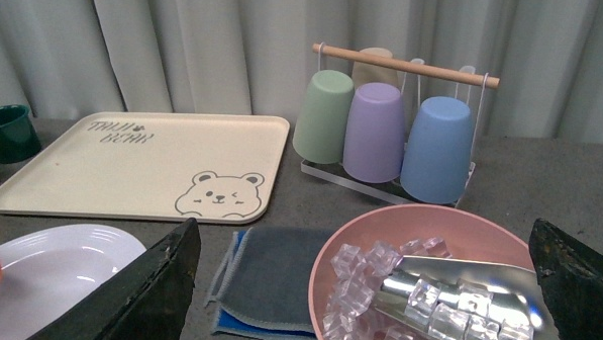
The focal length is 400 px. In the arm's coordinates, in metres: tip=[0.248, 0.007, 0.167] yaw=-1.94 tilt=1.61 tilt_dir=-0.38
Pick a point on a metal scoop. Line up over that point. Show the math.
Metal scoop: pixel (517, 300)
Going straight down, the gripper lands: below the picture
Gap right in the picture ≈ 0.132 m
Gap up in the picture ≈ 0.130 m
Picture right, in the arm's axes = (cos(yaw), sin(yaw)) = (cos(-1.94), sin(-1.94)) = (-0.361, -0.933)
Picture up, in the arm's axes = (-sin(yaw), cos(yaw)) = (0.933, -0.361)
Move = gap right × picture right + gap up × picture up = 0.132 × (-0.361, -0.933) + 0.130 × (0.933, -0.361) = (0.074, -0.170) m
Goal = tip + move = (0.248, 0.007) + (0.074, -0.170) = (0.322, -0.163) m
Distance to move = √(0.074² + (-0.170)²) = 0.185 m
Lined up before moving (within 0.02 m)? 0.185 ≥ 0.02, so no
